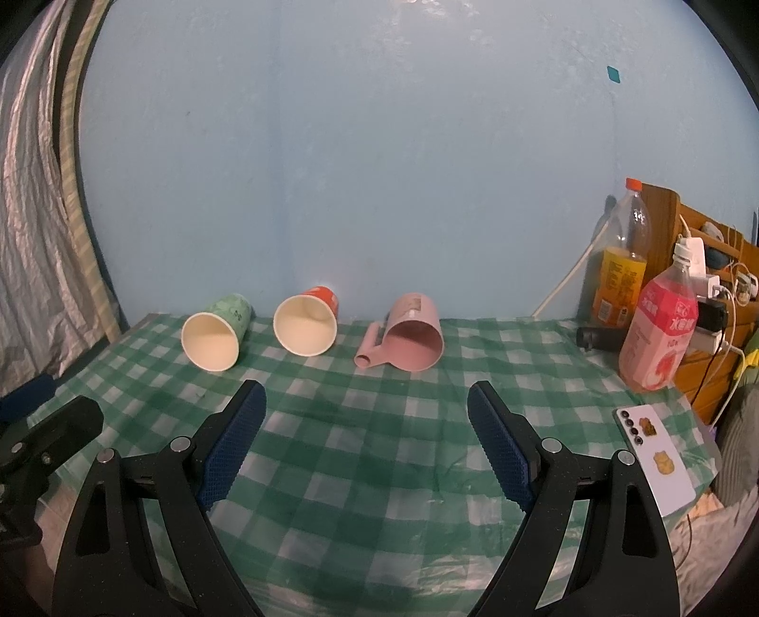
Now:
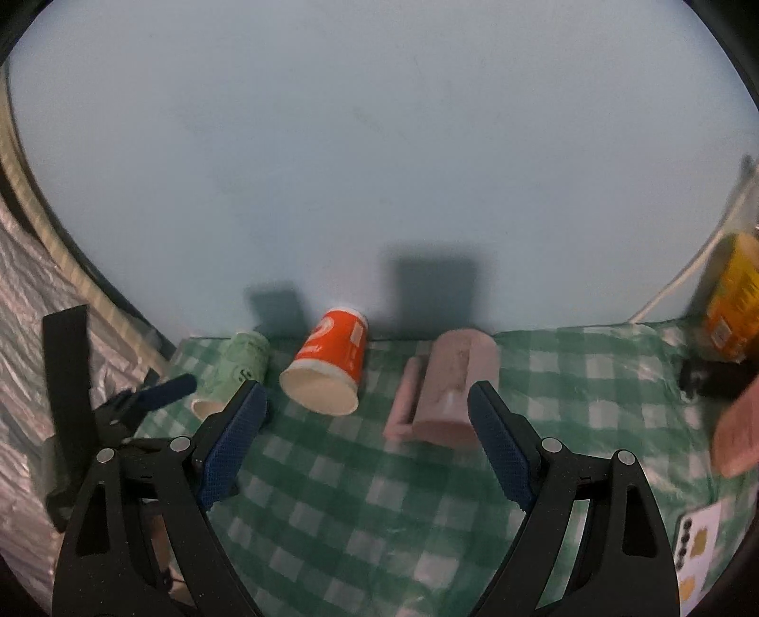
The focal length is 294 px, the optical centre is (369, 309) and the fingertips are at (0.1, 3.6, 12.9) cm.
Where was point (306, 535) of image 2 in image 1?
[282, 439]
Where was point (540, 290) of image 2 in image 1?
[464, 285]
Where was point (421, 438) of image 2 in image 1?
[385, 361]
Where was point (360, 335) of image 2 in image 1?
[335, 304]
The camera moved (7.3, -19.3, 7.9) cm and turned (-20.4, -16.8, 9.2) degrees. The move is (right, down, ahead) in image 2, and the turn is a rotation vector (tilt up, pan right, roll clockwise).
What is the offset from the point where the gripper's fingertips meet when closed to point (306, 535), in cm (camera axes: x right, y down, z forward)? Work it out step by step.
Match in image 1: (282, 439)
Lens distortion: too large to triangulate
Depth by eye ≈ 22.2 cm
Right of the camera ≈ -6.2 cm
Down from the camera ≈ 22.4 cm
Offset = (right, down, depth) - fingertips = (-6.2, 22.4, 22.2) - (0.1, 3.6, 12.9) = (-6.3, 18.8, 9.3) cm
Would the fingertips close on that exact spot? no
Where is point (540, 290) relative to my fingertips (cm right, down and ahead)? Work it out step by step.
Match in image 1: (464, 285)
Lens distortion: large, but it mostly cancels out here
Without the rotation = (464, 285) rotated by (20.4, 16.8, -9.2) degrees = (576, 128)
Shift in y = 128 - 290 = -162 px
Pixels from centre = 128 - 309 = -181 px
Depth = (focal length * move down - pixels from centre * move ahead) / shift = (294 * (-19.3) - (-181) * 7.9) / (-162) = (-5674.2 - (-1429.9)) / (-162) = -4244.3 / (-162) = 26.2 cm
Right of the camera ≈ 17.5 cm
Down from the camera ≈ -1.9 cm
Offset = (right, down, depth) - fingertips = (17.5, -1.9, 26.2) - (0.1, 3.6, 12.9) = (17.4, -5.5, 13.3) cm
Would the fingertips close on that exact spot? no
